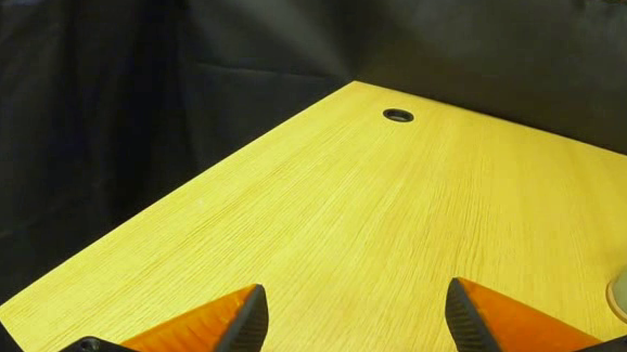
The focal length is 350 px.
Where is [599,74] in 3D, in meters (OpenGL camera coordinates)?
(0.531, 0.209, -0.462)

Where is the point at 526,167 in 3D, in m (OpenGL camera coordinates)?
(0.328, 0.010, -0.467)

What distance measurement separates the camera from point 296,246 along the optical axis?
12.39 inches

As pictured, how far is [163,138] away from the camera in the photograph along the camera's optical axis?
731mm

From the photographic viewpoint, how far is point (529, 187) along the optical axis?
42.1 centimetres

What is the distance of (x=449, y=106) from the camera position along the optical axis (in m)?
0.654

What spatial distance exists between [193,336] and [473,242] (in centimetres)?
30.6

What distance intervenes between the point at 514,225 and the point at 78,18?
740mm

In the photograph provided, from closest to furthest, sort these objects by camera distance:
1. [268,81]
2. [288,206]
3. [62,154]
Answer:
[288,206] < [62,154] < [268,81]

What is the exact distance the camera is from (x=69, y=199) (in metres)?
0.547

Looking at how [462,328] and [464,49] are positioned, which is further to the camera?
[464,49]

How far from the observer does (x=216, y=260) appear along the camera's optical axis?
11.35 inches

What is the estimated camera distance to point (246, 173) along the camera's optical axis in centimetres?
40.9

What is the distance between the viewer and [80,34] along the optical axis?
455 millimetres

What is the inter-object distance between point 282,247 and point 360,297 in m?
0.088

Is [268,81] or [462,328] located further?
[268,81]

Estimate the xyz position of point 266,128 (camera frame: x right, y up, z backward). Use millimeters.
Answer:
(-106, 118, -758)

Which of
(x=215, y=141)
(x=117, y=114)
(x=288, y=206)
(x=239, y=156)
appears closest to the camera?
(x=288, y=206)

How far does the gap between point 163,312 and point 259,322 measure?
0.141 metres

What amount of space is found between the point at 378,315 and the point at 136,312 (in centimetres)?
18.8

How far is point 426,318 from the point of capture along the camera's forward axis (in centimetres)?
24.7

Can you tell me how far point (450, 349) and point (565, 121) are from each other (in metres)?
0.582

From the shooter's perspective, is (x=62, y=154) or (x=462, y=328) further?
(x=62, y=154)
